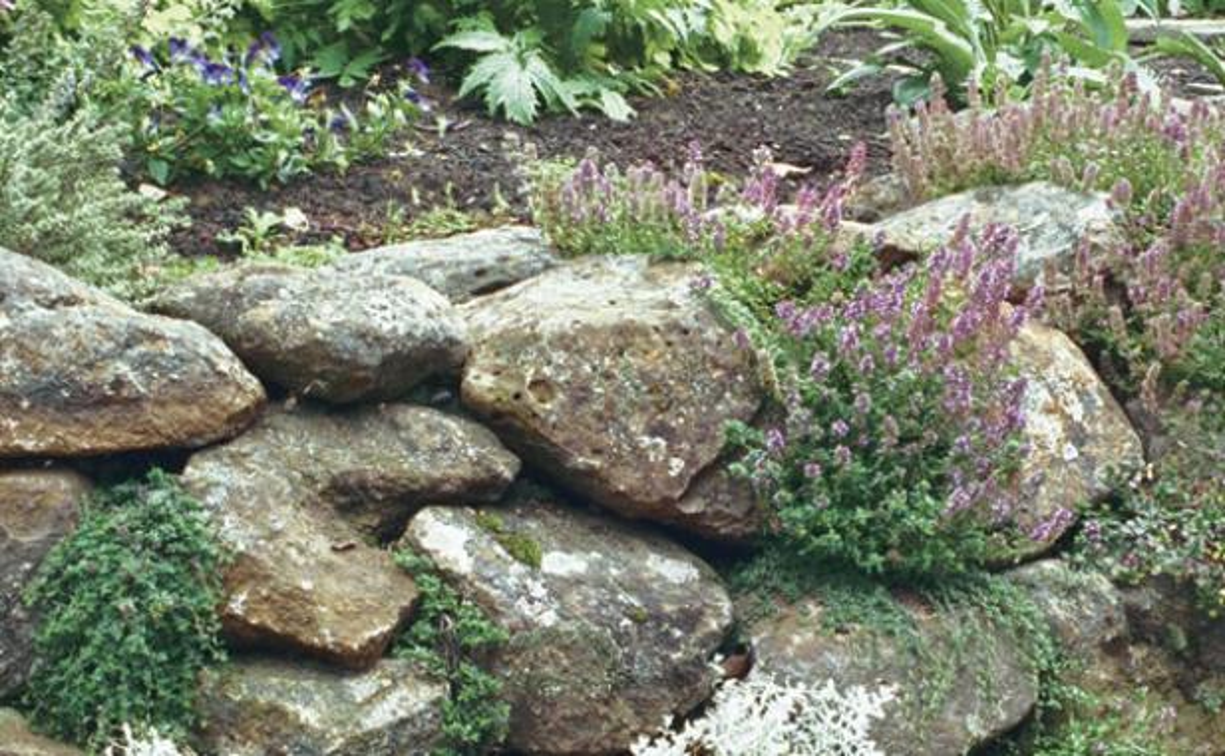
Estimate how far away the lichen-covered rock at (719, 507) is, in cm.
439.8
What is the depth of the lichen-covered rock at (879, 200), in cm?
590.2
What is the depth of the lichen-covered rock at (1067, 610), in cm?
460.9
